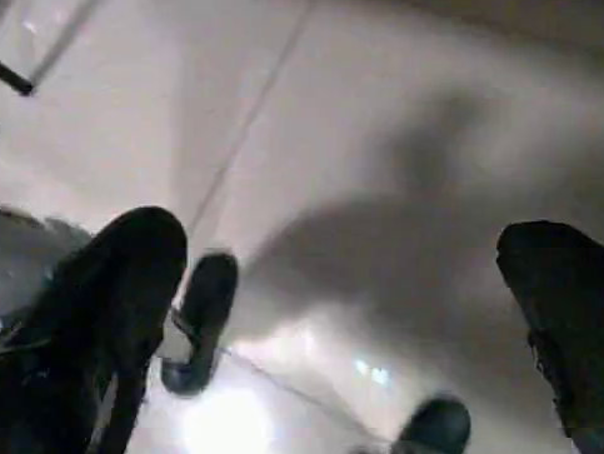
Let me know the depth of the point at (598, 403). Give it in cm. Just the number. 7.1
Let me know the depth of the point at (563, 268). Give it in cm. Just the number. 8.0
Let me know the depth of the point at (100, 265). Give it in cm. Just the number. 7.7
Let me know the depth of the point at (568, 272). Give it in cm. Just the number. 7.9
